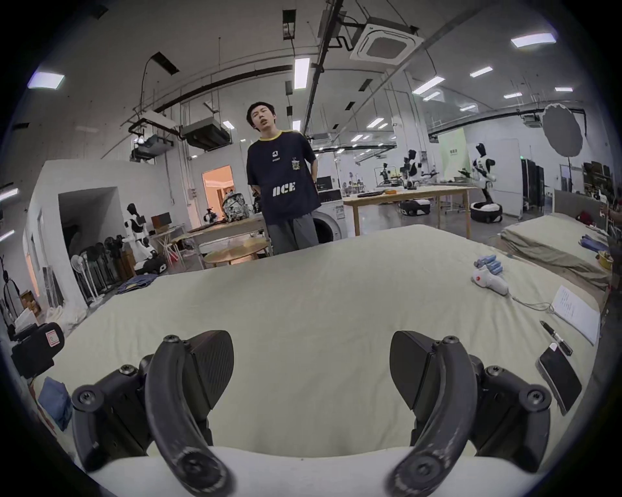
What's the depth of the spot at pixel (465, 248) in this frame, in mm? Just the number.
602
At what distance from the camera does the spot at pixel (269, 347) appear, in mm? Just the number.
365
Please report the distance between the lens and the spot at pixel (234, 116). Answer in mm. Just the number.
6361
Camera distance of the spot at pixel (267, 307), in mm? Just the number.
518
